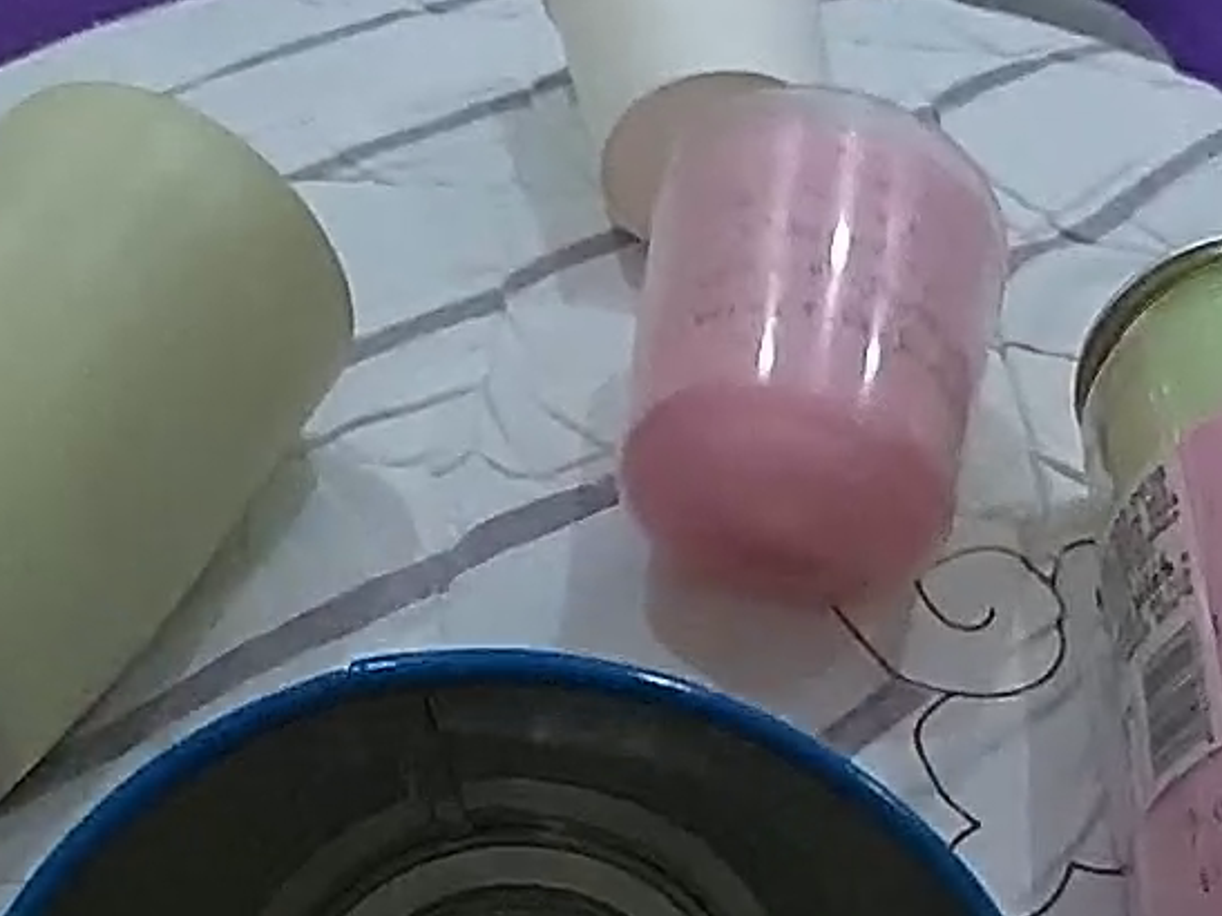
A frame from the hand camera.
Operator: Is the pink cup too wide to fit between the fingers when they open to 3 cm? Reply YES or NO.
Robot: YES
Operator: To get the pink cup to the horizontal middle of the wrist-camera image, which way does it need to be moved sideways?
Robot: left
